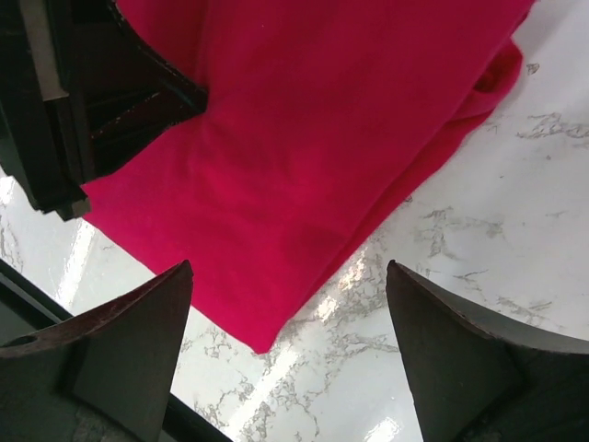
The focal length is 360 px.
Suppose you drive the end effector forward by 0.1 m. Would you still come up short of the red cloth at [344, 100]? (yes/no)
no
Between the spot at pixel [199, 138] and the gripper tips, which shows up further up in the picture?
the spot at pixel [199, 138]
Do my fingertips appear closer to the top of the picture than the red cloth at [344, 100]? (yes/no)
no
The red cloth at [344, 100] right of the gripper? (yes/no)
yes
